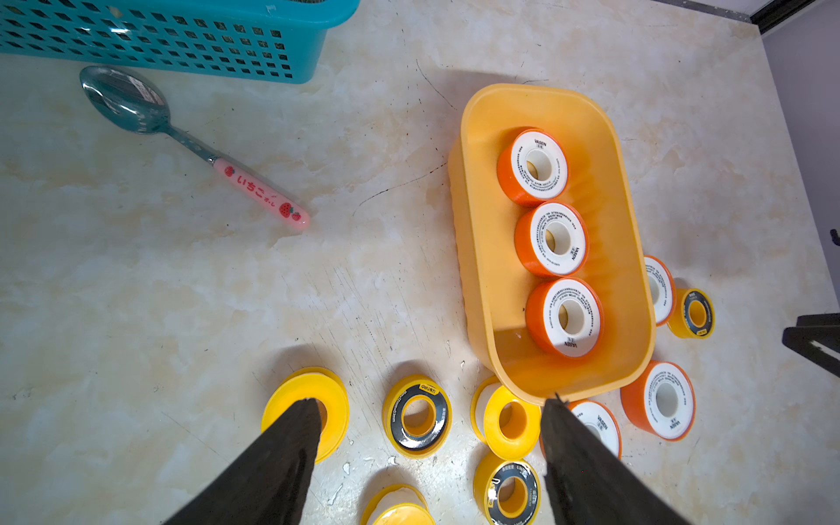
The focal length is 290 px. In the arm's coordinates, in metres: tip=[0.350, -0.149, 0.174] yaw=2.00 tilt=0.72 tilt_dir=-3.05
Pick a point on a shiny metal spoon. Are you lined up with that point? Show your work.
Shiny metal spoon: at (129, 103)
Going straight down, the gripper lands at: (369, 358)
Offset right in the image: about -0.180 m
Offset up in the image: about 0.172 m
Image right, in the arm's axes = (cos(yaw), sin(yaw)) = (cos(2.00), sin(2.00)) = (-0.416, 0.909)
Image up, in the arm's axes = (-sin(yaw), cos(yaw)) = (-0.909, -0.416)
Move = offset right * image right + offset up * image up = -0.180 * (-0.416, 0.909) + 0.172 * (-0.909, -0.416) = (-0.081, -0.235) m
New position = tip + move = (0.350, -0.149) + (-0.081, -0.235) = (0.269, -0.384) m
Length of the move = sqrt((-0.081)^2 + (-0.235)^2) = 0.249 m
Lined up (within 0.02 m)? 0.249 >= 0.02, so no
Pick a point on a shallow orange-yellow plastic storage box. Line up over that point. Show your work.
Shallow orange-yellow plastic storage box: at (505, 108)
Going straight down, the gripper lands at: (369, 358)
Offset right in the image: about 0.111 m
Offset up in the image: about 0.207 m
Image right, in the arm's axes = (cos(yaw), sin(yaw)) = (cos(2.00), sin(2.00)) = (-0.416, 0.909)
Image up, in the arm's axes = (-sin(yaw), cos(yaw)) = (-0.909, -0.416)
Move = offset right * image right + offset up * image up = 0.111 * (-0.416, 0.909) + 0.207 * (-0.909, -0.416) = (-0.234, 0.015) m
New position = tip + move = (0.350, -0.149) + (-0.234, 0.015) = (0.116, -0.134) m
Length of the move = sqrt((-0.234)^2 + 0.015^2) = 0.234 m
Already lined up (within 0.02 m)? 0.234 >= 0.02, so no
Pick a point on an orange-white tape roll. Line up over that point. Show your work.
Orange-white tape roll: at (549, 237)
Going straight down, the gripper lands at: (369, 358)
Offset right in the image: about 0.180 m
Offset up in the image: about 0.108 m
Image right, in the arm's axes = (cos(yaw), sin(yaw)) = (cos(2.00), sin(2.00)) = (-0.416, 0.909)
Image up, in the arm's axes = (-sin(yaw), cos(yaw)) = (-0.909, -0.416)
Move = offset right * image right + offset up * image up = 0.180 * (-0.416, 0.909) + 0.108 * (-0.909, -0.416) = (-0.173, 0.119) m
New position = tip + move = (0.350, -0.149) + (-0.173, 0.119) = (0.177, -0.030) m
Length of the move = sqrt((-0.173)^2 + 0.119^2) = 0.210 m
Already lined up (within 0.02 m)? 0.210 >= 0.02, so no
